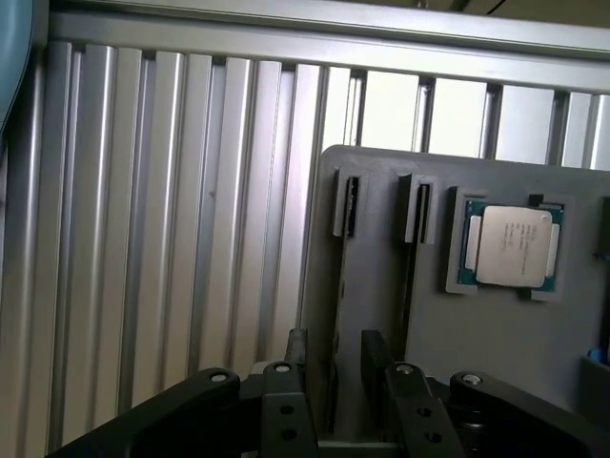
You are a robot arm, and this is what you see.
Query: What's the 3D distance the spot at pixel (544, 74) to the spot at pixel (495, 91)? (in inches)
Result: 1.2
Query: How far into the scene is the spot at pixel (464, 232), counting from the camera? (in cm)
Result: 20.2
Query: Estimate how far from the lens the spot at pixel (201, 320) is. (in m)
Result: 0.224
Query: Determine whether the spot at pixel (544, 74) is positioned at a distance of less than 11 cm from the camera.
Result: No.
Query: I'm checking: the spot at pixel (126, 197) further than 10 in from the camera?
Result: No.
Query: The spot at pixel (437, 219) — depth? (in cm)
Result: 21.0
